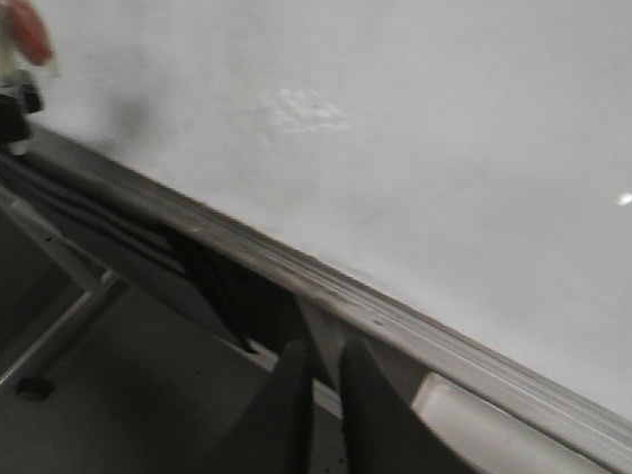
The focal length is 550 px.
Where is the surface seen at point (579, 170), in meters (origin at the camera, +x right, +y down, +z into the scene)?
(0.100, -0.025, 0.208)

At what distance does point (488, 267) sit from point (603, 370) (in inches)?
2.25

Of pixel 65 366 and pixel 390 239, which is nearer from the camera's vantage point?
pixel 390 239

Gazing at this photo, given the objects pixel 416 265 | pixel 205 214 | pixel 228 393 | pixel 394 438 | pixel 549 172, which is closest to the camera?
pixel 394 438

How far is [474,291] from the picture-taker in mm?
236

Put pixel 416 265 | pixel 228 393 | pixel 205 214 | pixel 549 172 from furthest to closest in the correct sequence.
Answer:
1. pixel 228 393
2. pixel 205 214
3. pixel 416 265
4. pixel 549 172

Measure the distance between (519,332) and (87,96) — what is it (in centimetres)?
28.1

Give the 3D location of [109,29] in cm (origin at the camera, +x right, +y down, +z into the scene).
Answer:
(-11.8, -11.9, 32.0)

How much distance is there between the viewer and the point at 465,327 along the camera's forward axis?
23.6cm

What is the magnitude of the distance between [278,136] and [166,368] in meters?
1.085

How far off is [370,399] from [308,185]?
19.3 centimetres

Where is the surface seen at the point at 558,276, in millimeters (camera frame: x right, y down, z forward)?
(96, 16, 218)

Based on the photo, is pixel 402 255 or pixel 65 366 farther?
pixel 65 366

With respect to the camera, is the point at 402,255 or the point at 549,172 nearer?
the point at 549,172

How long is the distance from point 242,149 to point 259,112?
22 millimetres

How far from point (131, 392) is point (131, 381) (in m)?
0.026

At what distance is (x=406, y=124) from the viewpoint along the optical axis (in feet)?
0.791

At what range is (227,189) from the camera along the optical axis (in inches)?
11.74

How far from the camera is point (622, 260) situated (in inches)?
8.07

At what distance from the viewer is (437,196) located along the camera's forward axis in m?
0.239

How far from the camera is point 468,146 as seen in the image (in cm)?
22.9

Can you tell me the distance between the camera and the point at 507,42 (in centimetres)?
21.5

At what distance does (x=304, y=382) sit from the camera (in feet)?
0.307
